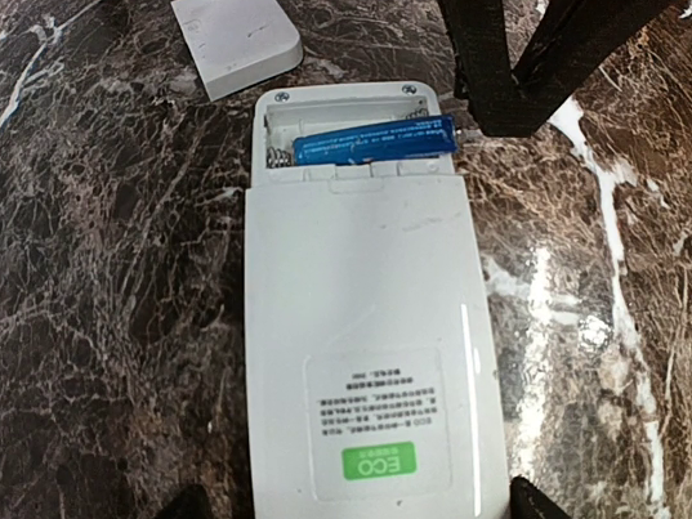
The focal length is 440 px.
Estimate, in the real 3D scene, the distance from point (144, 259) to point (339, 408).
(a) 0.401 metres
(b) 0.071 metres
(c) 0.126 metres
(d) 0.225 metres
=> b
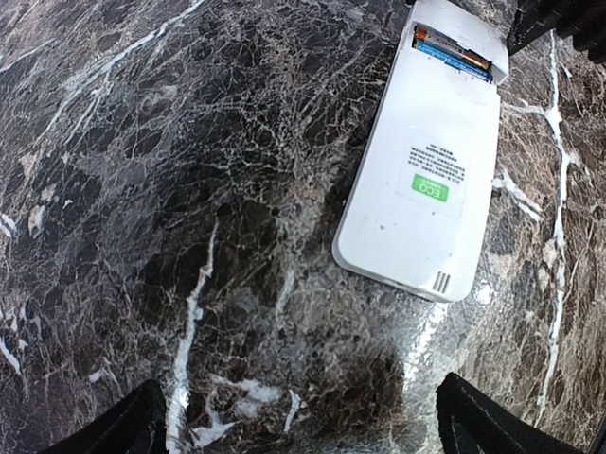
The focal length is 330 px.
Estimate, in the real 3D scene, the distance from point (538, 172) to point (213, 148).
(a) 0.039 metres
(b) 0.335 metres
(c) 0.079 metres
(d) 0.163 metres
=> d
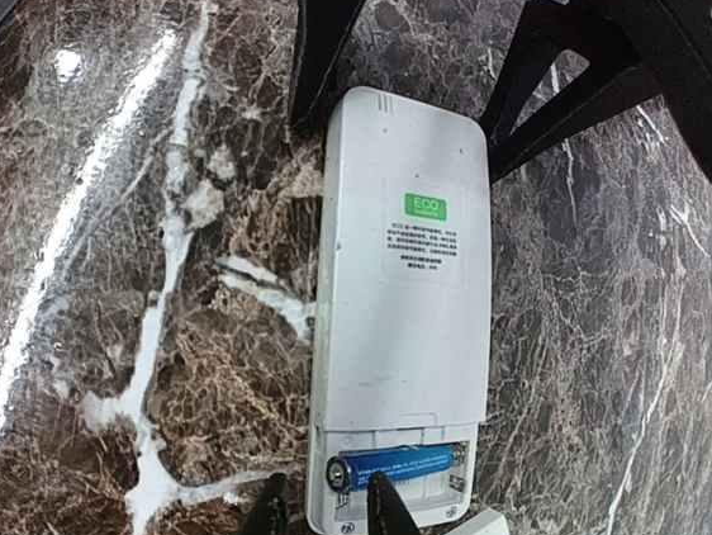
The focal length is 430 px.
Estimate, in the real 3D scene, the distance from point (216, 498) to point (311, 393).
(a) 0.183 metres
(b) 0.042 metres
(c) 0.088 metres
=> b
